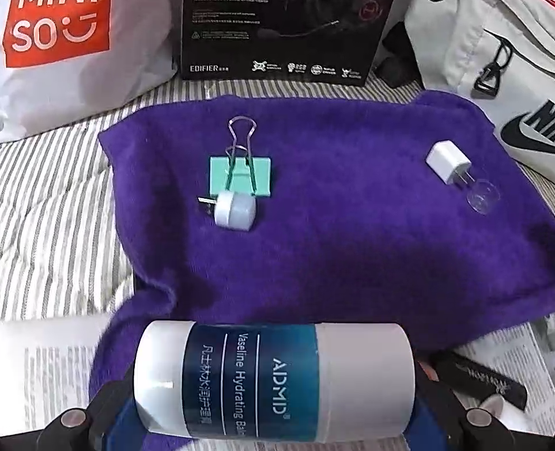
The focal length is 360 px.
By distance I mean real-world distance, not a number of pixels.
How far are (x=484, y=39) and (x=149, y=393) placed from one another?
1.317 feet

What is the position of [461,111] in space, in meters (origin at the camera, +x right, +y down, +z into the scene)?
(0.190, -0.122, 0.320)

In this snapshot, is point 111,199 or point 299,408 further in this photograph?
point 111,199

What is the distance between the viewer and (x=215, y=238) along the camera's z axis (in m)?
0.221

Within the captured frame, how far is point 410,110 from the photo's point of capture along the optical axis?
1.005ft

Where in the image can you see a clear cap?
[483, 200]

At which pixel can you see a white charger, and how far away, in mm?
[448, 163], 281 mm

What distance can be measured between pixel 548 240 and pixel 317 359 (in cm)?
28.1

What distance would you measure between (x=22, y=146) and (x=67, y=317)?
0.631ft

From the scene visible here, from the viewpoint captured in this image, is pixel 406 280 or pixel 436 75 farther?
pixel 436 75

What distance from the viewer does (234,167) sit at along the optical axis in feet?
0.783

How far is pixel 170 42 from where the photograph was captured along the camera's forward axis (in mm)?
316

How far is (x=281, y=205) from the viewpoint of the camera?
24.5 centimetres

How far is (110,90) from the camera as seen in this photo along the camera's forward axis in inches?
10.74

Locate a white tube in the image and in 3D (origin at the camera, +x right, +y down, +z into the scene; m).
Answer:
(275, 382), at (0.000, 0.041, 0.086)

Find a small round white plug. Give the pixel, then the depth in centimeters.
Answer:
(235,212), 21.4 centimeters

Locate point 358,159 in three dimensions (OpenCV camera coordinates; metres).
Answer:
(0.068, -0.057, 0.292)

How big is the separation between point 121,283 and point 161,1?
0.244 m

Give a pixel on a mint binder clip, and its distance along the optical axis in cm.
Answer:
[239,174], 24.0 cm

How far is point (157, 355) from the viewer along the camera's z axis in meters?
0.088

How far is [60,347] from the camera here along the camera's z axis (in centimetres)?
16.2

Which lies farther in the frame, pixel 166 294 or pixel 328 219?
pixel 328 219
